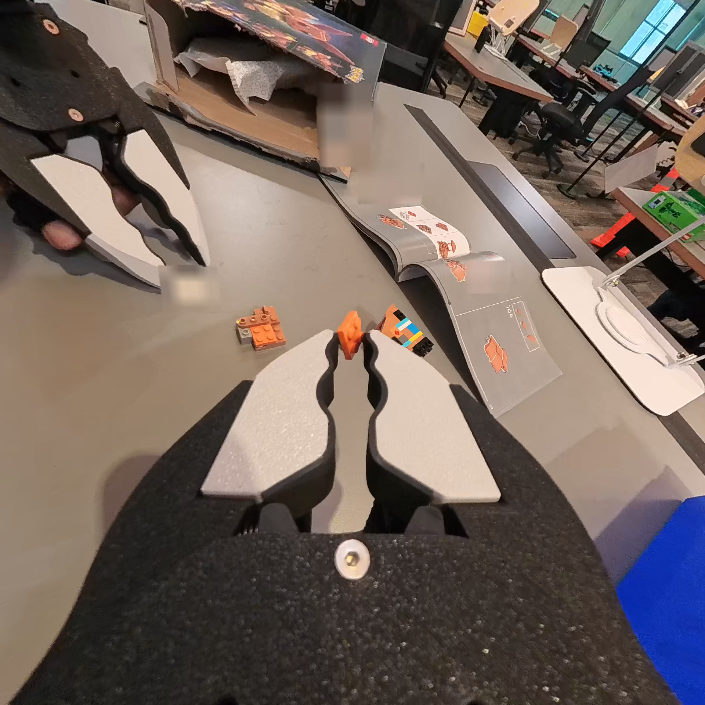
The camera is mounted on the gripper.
* **the brown build at (406, 333) distance from lens:** 238 mm
* **farther target (pixel (384, 92), pixel (31, 217)):** pixel (384, 92)
* **further back: the box at (267, 76) or the orange plate at (350, 332):** the box
